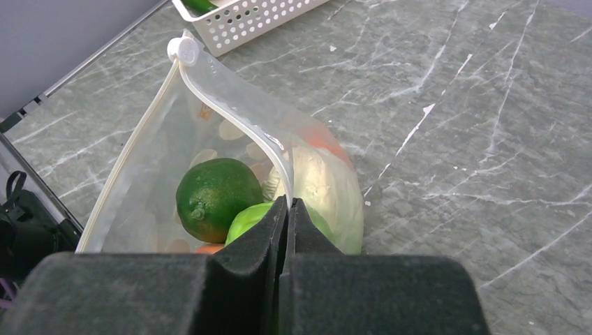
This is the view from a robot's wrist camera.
Say the depth of the zipper located at (239, 124).
15.3 centimetres
Say the depth of point (352, 46).
47.8 centimetres
Say the depth of point (558, 256).
32.7 centimetres
Say the depth of point (119, 102).
47.7 centimetres
Say the depth of point (537, 273).
32.3 centimetres
Say the depth of point (206, 137).
22.1 centimetres
distance from camera to point (439, 242)?
34.6 centimetres
i need the depth for point (313, 56)
47.8 centimetres
